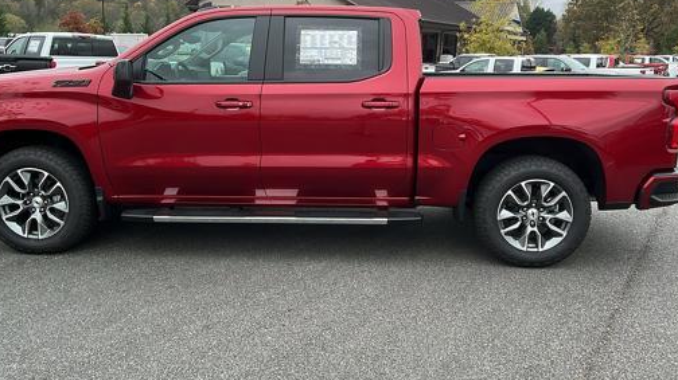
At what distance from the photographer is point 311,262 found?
486cm

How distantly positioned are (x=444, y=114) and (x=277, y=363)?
2199mm

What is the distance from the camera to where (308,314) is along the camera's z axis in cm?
388

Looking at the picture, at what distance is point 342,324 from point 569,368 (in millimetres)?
1253

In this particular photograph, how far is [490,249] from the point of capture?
482 cm

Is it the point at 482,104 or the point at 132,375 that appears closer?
the point at 132,375

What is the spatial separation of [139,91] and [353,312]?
225 cm

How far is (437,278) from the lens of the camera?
4.56 m

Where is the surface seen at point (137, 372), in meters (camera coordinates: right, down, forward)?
(-1.00, 0.91, 3.16)

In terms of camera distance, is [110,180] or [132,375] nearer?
[132,375]

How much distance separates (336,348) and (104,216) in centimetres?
241

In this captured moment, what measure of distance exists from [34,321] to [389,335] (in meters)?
2.07

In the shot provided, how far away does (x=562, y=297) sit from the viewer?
14.0 ft

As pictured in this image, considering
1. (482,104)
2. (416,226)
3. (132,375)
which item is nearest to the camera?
(132,375)

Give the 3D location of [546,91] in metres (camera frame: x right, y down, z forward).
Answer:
(1.48, -0.70, 4.56)

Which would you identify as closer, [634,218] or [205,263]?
[205,263]

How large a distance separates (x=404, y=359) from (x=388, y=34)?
2.50 meters

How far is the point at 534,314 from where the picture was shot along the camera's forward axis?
3960 millimetres

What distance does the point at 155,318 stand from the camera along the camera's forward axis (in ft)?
12.4

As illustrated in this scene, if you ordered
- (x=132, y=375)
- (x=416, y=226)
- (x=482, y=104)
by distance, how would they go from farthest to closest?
(x=416, y=226)
(x=482, y=104)
(x=132, y=375)

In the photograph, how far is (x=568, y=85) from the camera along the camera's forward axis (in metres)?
4.58

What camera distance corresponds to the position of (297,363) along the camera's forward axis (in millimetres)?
3292

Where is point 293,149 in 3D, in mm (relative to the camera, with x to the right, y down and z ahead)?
(-330, -295, 4646)
